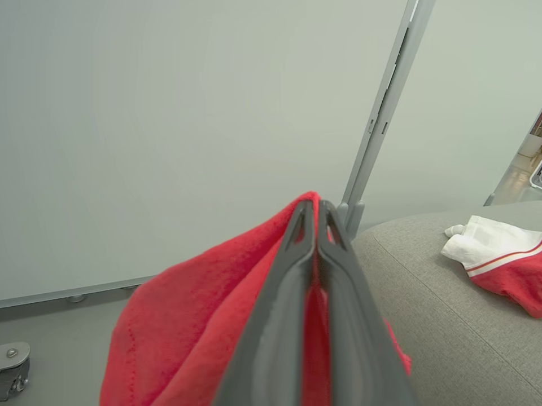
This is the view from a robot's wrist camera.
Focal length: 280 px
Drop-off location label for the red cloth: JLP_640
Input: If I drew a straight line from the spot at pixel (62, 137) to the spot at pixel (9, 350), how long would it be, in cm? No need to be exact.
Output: I get 36 cm.
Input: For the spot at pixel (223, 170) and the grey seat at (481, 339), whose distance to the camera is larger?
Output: The spot at pixel (223, 170) is farther.
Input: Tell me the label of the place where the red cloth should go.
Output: The red cloth should go to the location labelled JLP_640.
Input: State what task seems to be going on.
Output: The gripper seems to be picking up or moving a piece of red fabric.
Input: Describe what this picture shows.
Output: A grey gripper holds a red cloth in front of a pale panel, with a red and white cloth lying on a grey upholstered surface to the right.
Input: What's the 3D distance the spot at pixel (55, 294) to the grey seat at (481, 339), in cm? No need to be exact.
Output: roughly 75 cm
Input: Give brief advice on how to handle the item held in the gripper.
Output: Grip it firmly and avoid snagging it.
